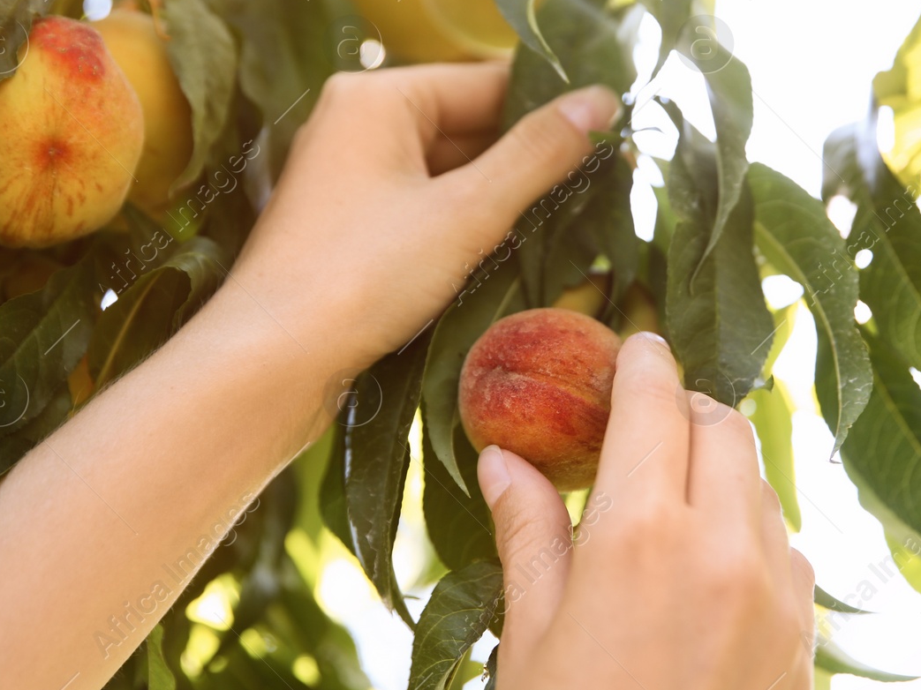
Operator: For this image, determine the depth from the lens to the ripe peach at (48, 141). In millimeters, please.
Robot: 387 millimeters
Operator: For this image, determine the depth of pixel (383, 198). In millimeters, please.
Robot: 428 millimeters
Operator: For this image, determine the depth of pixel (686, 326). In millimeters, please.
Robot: 362 millimeters
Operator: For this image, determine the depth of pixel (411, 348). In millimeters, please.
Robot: 418 millimeters
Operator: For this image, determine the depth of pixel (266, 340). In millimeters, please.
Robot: 395 millimeters
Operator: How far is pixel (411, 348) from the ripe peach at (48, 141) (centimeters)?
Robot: 12.7 centimeters
